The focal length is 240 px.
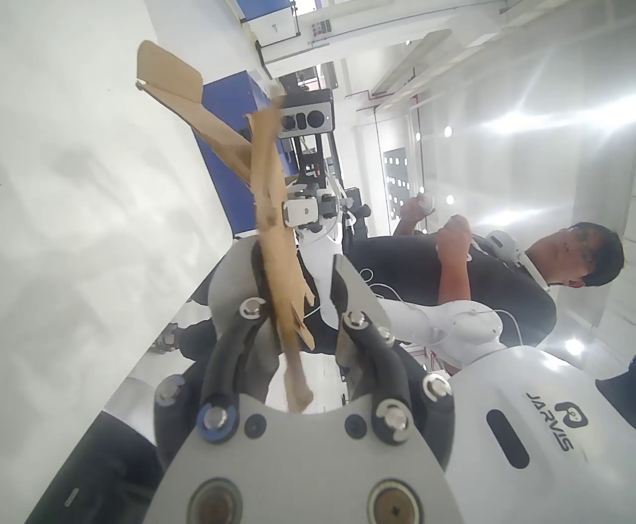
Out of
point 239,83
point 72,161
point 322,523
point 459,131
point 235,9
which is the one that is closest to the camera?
point 322,523

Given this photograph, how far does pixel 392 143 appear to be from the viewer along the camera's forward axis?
7006mm

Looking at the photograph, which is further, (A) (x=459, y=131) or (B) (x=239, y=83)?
(A) (x=459, y=131)

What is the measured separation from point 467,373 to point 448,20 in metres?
7.04

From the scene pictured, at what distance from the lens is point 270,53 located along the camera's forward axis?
16.434ft

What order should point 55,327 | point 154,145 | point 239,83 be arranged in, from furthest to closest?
point 239,83
point 154,145
point 55,327

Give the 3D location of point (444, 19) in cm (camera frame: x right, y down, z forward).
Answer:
(272.9, -489.0, 433.7)

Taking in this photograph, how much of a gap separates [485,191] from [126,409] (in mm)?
6856

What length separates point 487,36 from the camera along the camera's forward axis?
4.15 meters

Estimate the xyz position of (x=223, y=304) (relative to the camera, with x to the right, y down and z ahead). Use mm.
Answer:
(-36, 18, 99)

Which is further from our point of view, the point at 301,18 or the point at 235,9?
the point at 301,18

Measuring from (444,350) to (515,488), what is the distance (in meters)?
0.28

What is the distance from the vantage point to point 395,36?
4706mm

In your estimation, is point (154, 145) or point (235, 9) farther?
point (235, 9)

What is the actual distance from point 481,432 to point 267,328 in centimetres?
36.6

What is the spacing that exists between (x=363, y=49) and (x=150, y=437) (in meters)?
7.00

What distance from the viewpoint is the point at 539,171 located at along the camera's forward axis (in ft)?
13.67

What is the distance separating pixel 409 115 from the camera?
6.83 m

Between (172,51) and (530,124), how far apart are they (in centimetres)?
584.2

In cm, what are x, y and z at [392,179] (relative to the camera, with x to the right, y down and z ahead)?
(254.0, -250.4, 714.8)

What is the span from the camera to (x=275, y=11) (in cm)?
400.4

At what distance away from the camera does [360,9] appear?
4.42m

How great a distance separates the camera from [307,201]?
21.2 centimetres
